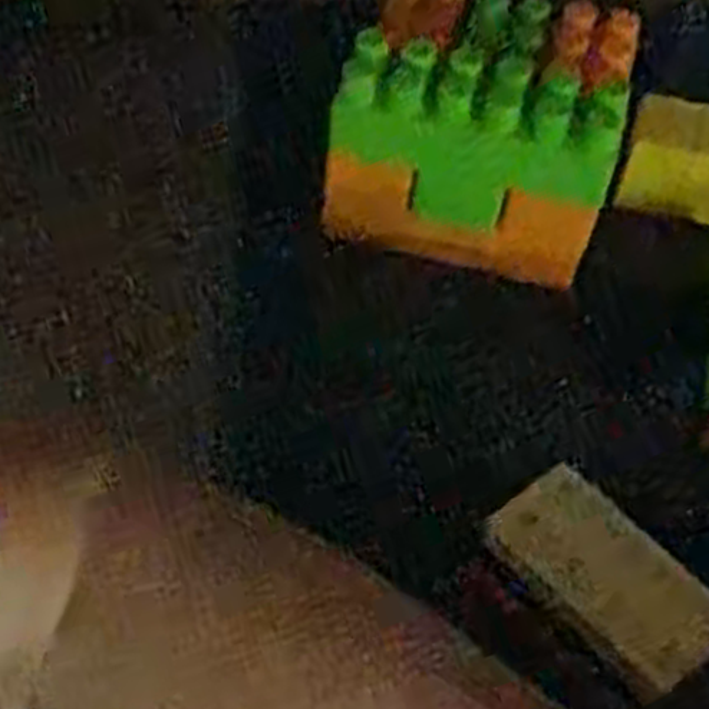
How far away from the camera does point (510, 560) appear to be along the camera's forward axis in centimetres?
31.6

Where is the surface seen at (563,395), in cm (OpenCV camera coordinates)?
(7.9, 1.7, 45.5)

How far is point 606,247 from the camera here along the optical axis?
44.1 centimetres

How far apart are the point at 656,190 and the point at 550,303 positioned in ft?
0.176

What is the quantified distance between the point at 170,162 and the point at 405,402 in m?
0.141

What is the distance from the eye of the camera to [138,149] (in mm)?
348

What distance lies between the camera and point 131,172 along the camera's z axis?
0.354 m

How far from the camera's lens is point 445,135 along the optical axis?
373 millimetres

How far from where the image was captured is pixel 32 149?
1.075ft

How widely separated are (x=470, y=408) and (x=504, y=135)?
0.396 feet

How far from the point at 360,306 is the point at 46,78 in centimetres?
15.8

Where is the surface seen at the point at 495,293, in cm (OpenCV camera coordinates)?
(5.1, -2.1, 44.0)

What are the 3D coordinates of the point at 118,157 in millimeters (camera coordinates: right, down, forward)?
(-71, -58, 347)

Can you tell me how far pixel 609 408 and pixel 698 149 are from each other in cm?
10.0

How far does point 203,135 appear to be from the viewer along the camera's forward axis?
361 millimetres

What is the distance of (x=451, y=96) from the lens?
1.210ft

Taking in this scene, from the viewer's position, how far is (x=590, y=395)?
45.8cm
